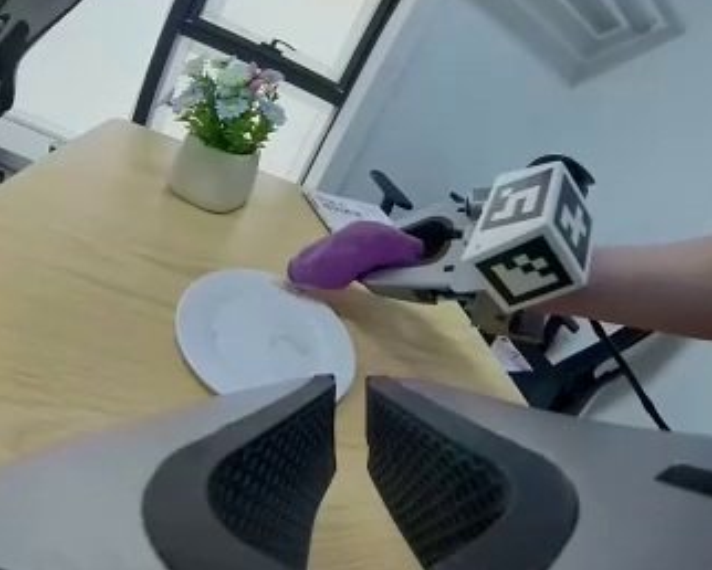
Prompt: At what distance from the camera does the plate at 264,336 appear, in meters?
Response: ~0.277 meters.

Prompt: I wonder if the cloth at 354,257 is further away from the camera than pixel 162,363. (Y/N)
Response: Y.

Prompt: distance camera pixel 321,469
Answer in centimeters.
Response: ~10.5 centimeters.

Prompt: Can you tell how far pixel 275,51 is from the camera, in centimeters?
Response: ~134.4 centimeters.

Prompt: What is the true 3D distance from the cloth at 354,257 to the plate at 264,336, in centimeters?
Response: ~10.7 centimeters.

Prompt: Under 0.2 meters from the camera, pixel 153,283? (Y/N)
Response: N.

